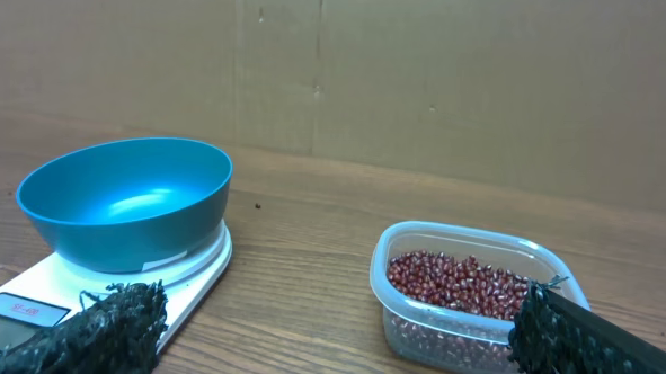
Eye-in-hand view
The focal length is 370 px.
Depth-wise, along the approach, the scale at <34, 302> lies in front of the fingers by 14.4 centimeters.
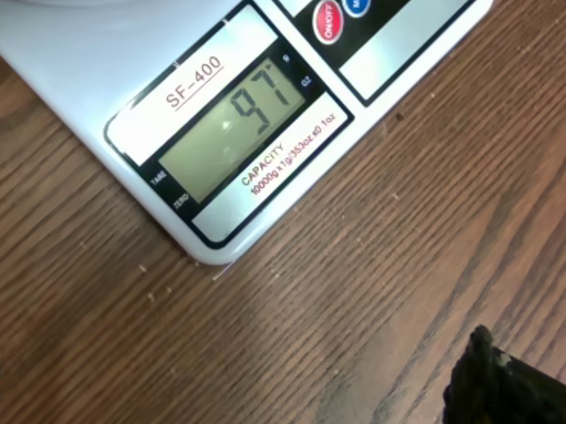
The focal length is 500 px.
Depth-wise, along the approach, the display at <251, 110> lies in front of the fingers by 9.2 centimeters.
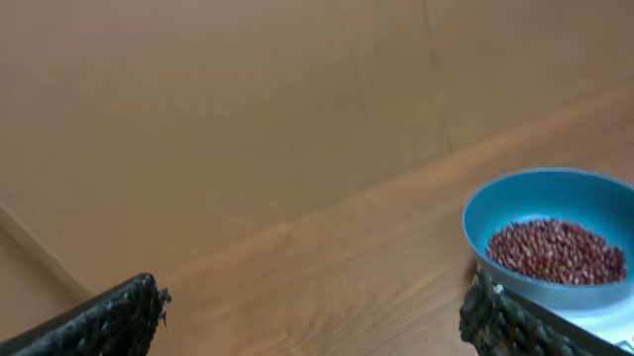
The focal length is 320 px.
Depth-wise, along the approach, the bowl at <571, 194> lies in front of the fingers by 25.1 centimeters.
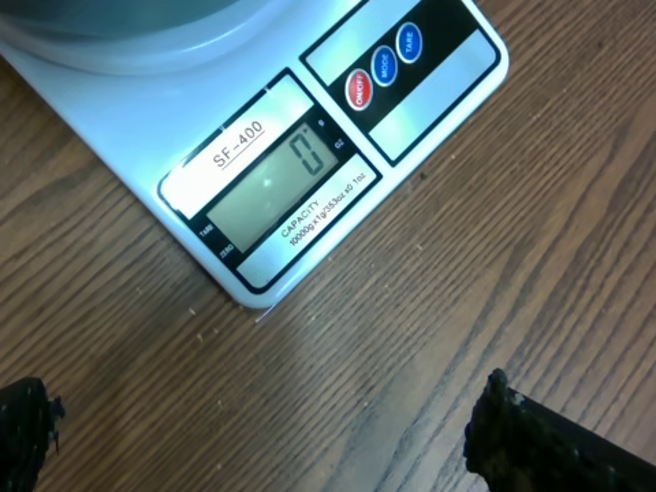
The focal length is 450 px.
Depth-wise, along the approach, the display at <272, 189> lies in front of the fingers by 8.7 centimeters.
